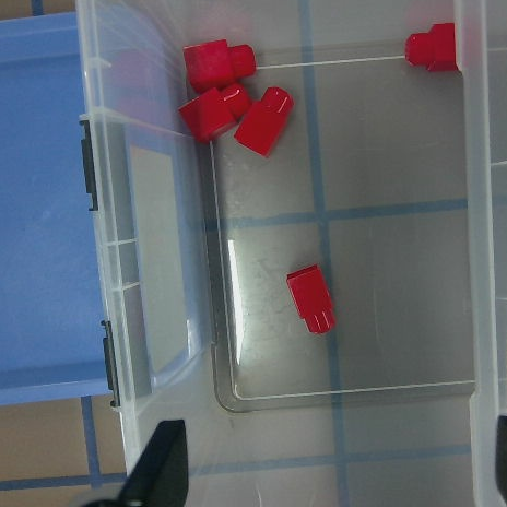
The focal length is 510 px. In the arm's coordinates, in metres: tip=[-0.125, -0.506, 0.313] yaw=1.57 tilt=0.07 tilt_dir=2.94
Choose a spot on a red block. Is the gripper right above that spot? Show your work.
Red block: pixel (309, 293)
Going straight down, the gripper lands at: (312, 298)
Offset right in the picture ≈ -0.002 m
Offset up in the picture ≈ 0.004 m
Picture right, in the arm's axes = (cos(yaw), sin(yaw)) = (cos(1.57), sin(1.57)) = (0.001, 1.000)
Picture up, in the arm's axes = (-sin(yaw), cos(yaw)) = (-1.000, 0.001)
Move = offset right * picture right + offset up * picture up = -0.002 * (0.001, 1.000) + 0.004 * (-1.000, 0.001) = (-0.004, -0.002) m
New position = tip + move = (-0.125, -0.506) + (-0.004, -0.002) = (-0.129, -0.508) m
Distance to move = sqrt((-0.004)^2 + (-0.002)^2) = 0.004 m
Lined up (within 0.02 m)? 0.004 < 0.02, so yes
